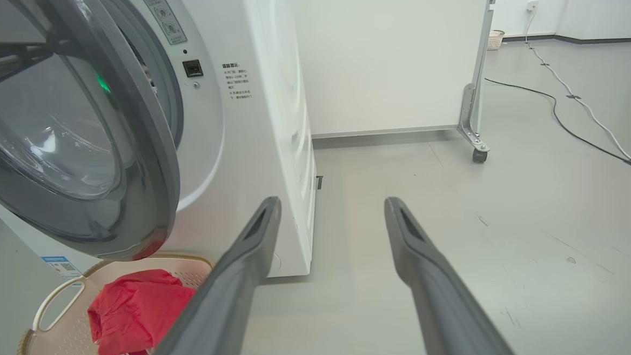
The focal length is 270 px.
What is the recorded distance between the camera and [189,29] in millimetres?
350

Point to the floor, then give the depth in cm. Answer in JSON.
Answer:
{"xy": [516, 202], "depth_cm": 71.0}

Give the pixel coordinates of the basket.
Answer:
(155, 261)

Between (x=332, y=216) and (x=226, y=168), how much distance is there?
1.373ft

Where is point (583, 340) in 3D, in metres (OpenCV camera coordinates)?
(0.464, 0.279, 0.393)

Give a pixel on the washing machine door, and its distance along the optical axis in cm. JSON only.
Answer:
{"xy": [143, 148], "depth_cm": 26.2}

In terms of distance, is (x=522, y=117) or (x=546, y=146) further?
(x=522, y=117)

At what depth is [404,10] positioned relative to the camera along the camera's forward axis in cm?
84.0

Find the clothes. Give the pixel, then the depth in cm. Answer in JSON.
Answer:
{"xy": [133, 311], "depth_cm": 37.7}

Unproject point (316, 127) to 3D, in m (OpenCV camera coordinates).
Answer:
(0.005, -0.194, 1.061)

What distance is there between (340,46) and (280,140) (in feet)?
2.077

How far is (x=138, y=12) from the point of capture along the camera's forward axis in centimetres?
34.3

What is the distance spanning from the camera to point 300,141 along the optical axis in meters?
0.630

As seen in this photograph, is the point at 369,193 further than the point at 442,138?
No

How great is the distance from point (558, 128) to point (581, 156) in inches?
9.24

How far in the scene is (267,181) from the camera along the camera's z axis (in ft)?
1.451

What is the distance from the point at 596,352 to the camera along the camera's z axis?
0.373 metres

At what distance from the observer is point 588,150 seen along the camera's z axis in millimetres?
878

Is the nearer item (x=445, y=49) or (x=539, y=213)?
(x=539, y=213)

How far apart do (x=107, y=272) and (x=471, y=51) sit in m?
1.179

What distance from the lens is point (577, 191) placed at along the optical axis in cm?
71.3
